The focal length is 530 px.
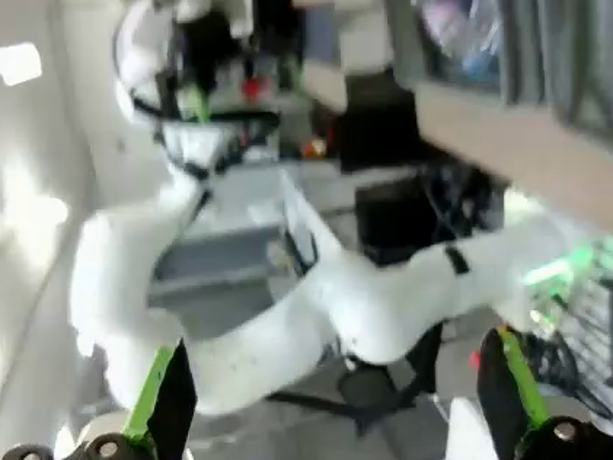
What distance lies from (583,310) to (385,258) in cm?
220.7

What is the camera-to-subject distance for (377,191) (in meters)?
2.886

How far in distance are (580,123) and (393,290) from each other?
1.206 ft

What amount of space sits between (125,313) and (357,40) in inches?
73.03

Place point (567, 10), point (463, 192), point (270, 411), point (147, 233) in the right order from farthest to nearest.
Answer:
point (270, 411) → point (463, 192) → point (147, 233) → point (567, 10)

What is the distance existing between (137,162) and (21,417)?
3.189 meters

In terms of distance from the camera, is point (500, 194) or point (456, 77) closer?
point (456, 77)

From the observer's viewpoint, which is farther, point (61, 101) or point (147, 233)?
point (61, 101)

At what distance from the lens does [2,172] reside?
2.947m

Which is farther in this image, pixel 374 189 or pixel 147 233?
pixel 374 189

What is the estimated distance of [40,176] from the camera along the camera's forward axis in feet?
11.747

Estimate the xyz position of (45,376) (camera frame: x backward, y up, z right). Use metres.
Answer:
(-2.996, -0.927, -1.615)

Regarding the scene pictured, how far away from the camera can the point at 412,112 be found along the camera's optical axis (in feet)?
6.223

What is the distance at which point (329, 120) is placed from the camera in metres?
1.889

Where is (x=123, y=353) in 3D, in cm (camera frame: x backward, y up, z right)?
(-68.1, -16.7, -24.5)

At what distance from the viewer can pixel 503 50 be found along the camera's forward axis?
0.521 metres

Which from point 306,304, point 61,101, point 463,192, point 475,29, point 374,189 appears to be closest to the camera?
point 475,29

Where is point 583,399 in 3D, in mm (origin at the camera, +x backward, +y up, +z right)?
(-772, -281, 455)

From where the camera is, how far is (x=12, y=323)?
268.8 centimetres

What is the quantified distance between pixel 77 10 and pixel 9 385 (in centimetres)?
365.8

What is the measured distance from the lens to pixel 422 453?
127.67 inches

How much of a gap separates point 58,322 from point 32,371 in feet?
2.112

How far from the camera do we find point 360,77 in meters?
2.011
